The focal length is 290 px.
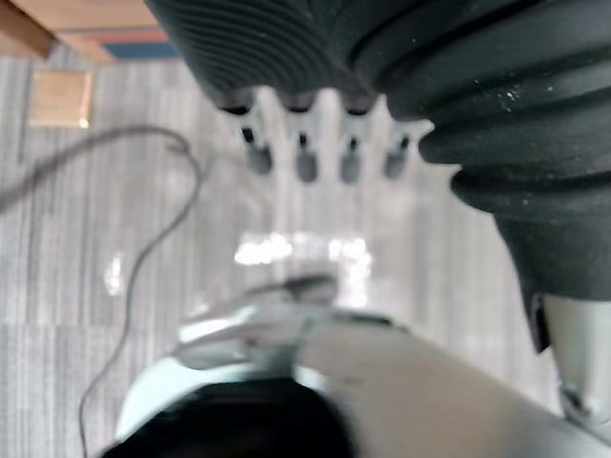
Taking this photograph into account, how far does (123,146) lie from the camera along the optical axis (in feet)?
1.878

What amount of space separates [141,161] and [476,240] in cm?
70.4

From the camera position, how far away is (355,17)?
2.26 inches

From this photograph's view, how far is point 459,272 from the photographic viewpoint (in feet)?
1.980

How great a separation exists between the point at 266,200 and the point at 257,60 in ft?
1.691

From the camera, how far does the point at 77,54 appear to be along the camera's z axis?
565 mm

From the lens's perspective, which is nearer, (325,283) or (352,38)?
(352,38)

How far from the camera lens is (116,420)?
531mm

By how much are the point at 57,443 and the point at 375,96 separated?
773mm

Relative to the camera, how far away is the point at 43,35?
52.4 cm

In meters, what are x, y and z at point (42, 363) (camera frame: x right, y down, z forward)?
(-0.501, 0.228, 0.522)

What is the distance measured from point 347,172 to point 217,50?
10.7 cm

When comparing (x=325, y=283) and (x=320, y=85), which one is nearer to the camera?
(x=320, y=85)

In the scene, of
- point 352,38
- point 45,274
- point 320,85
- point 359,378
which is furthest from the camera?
point 45,274

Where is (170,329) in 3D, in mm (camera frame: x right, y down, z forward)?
(-276, 174, 549)

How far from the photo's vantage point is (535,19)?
0.042 meters

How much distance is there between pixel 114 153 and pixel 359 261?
0.537 meters

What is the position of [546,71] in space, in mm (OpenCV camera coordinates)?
(37, -27, 46)

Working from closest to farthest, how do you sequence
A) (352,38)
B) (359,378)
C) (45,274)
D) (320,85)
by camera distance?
(352,38) < (320,85) < (359,378) < (45,274)

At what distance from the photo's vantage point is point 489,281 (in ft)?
1.994

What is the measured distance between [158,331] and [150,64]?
0.531 m

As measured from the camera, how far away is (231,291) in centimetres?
57.1

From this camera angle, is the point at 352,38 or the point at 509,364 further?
the point at 509,364
